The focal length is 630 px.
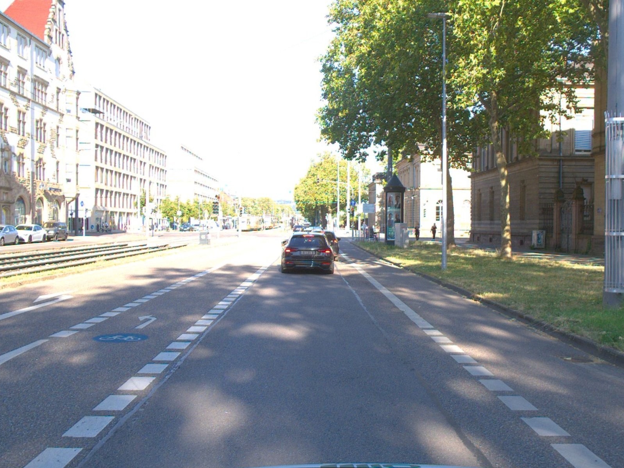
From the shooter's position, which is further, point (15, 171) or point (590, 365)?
point (15, 171)

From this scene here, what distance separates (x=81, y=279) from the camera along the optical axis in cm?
1795

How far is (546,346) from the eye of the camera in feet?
28.6

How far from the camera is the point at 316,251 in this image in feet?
72.3

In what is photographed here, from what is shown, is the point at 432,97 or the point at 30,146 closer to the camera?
the point at 432,97

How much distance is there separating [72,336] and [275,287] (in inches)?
328

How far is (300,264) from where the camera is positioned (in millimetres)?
21773

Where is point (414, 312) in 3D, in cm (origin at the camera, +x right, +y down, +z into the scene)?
(201, 146, 1224)

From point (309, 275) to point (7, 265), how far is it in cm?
1320

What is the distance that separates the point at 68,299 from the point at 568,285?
11475 millimetres

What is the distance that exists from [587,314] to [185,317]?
6.79m

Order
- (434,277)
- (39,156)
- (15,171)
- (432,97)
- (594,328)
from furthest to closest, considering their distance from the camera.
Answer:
(39,156) → (15,171) → (432,97) → (434,277) → (594,328)

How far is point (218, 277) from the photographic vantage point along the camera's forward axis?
19.9 m

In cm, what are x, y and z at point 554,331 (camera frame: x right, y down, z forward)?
(386, 147, 986)

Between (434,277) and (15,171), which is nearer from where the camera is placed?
(434,277)

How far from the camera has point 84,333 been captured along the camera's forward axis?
918 centimetres

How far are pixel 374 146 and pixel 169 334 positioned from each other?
27.2 meters

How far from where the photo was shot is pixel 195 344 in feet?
28.1

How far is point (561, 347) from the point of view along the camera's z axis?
8.69 meters

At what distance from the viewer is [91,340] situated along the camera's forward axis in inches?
342

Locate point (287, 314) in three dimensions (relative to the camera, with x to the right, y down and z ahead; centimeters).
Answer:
(-45, 142, 1158)

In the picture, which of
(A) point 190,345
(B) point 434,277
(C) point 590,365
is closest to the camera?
(C) point 590,365

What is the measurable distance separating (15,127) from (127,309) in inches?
2068
